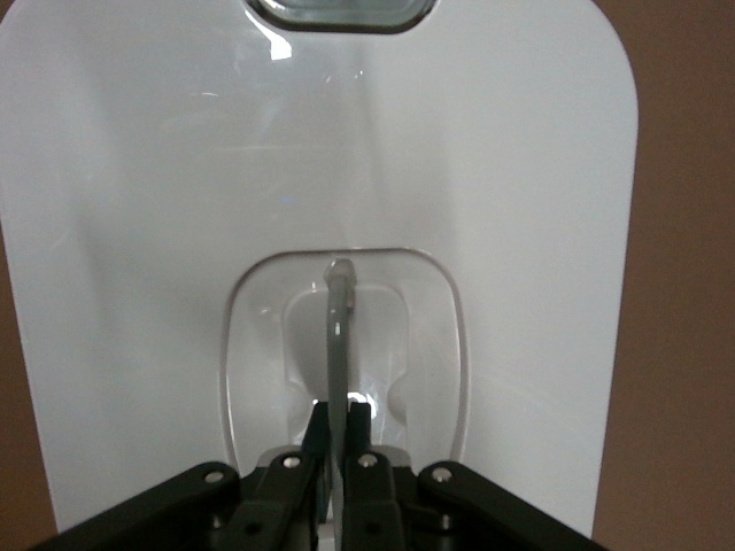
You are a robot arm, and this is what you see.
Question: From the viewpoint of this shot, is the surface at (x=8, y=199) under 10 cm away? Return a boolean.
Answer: false

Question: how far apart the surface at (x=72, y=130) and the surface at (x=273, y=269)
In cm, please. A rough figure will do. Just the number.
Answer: 10

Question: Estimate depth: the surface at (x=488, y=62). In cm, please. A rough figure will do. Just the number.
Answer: 18

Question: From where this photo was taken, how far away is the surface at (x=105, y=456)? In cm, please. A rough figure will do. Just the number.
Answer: 20

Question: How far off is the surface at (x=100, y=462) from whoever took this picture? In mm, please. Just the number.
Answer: 200

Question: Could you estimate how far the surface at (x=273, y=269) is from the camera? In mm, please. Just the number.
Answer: 193

